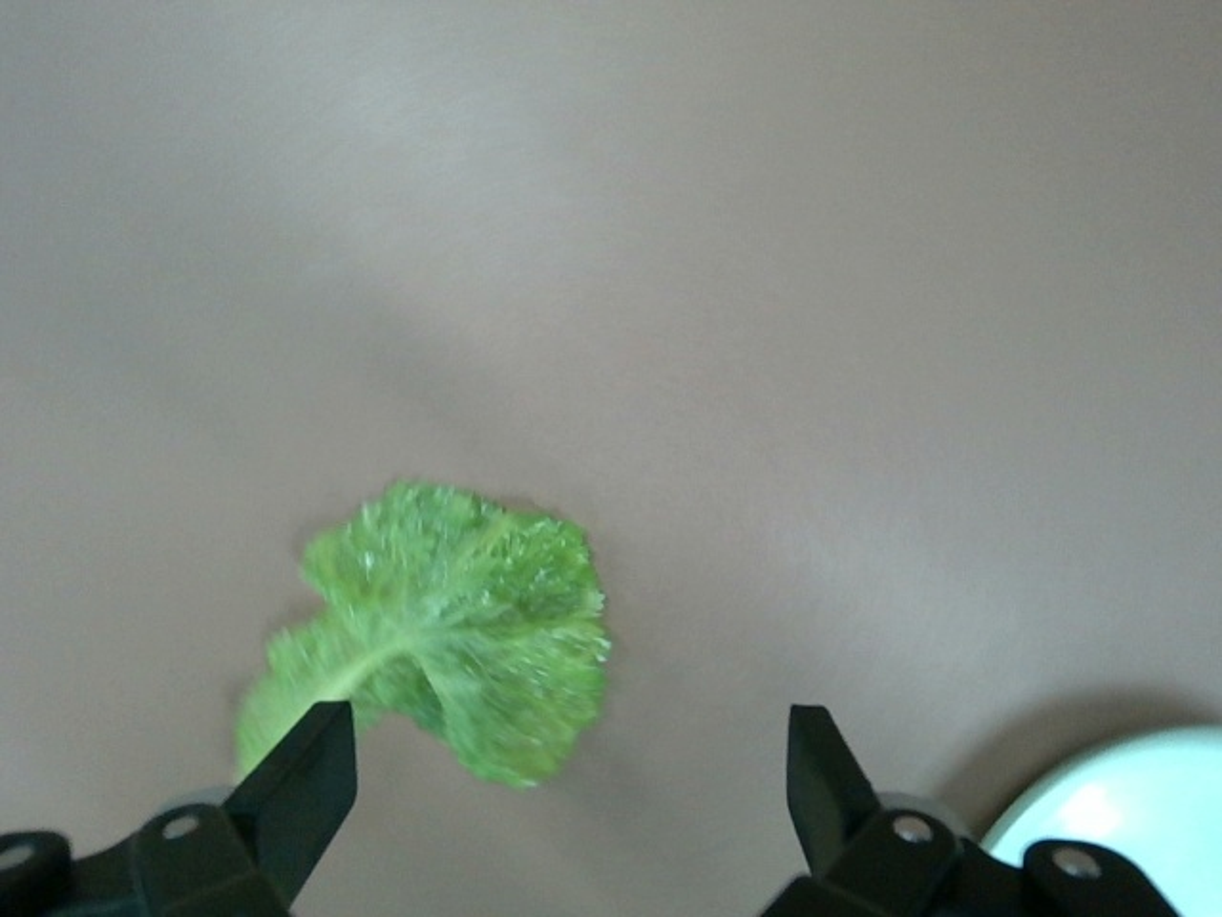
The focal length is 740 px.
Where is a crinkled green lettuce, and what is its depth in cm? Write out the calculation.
Pixel: (461, 621)
Edges: (297, 626), (608, 641)
Span in pixels = √((608 − 297)² + (641 − 626)²) = 311 px
Real span ≈ 13.1 cm
Distance from the camera = focal length × real span ÷ span in pixels = 740 × 13.1 ÷ 311 = 31.2 cm
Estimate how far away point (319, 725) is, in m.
0.14
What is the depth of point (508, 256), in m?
0.30
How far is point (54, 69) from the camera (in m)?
0.28
